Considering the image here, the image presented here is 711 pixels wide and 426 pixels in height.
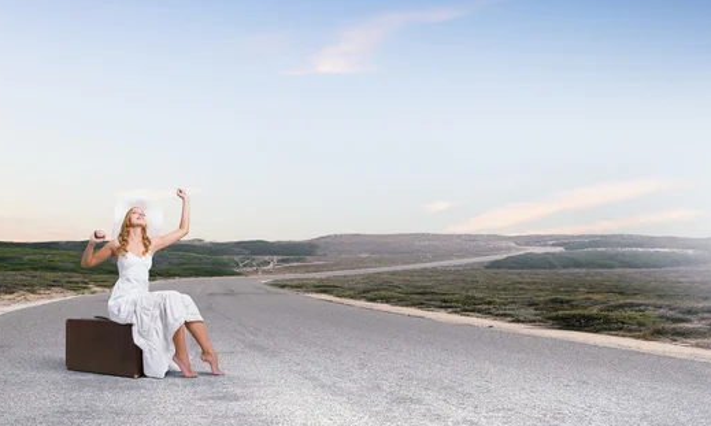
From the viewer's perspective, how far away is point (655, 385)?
10.4m

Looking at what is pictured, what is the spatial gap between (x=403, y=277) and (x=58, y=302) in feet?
142

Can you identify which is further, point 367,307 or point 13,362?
point 367,307

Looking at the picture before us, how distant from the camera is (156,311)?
991cm

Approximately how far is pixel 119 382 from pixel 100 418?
2.27 m

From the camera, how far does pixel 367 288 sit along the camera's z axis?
5334 cm

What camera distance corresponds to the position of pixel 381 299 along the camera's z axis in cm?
4043

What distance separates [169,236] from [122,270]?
0.78 meters

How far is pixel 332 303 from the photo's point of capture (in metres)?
34.2

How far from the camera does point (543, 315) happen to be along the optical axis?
27.1 meters

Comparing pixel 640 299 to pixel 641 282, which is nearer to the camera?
pixel 640 299

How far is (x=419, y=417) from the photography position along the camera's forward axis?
775cm

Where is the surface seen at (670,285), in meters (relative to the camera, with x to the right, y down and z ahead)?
(23.01, 5.30, 56.31)

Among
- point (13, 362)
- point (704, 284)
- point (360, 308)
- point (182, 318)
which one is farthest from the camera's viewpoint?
point (704, 284)

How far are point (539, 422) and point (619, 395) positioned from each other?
236cm

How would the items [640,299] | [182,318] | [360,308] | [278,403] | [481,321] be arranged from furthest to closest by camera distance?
[640,299] → [360,308] → [481,321] → [182,318] → [278,403]

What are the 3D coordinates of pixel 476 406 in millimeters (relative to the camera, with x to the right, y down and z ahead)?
(1319, 2116, 8417)

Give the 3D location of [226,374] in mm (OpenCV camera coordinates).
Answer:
(-1779, 2232, 10521)

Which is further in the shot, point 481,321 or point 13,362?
point 481,321

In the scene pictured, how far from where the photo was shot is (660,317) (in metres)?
24.8

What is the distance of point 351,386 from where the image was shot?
957 centimetres

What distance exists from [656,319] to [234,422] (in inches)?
777

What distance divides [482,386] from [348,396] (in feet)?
6.46
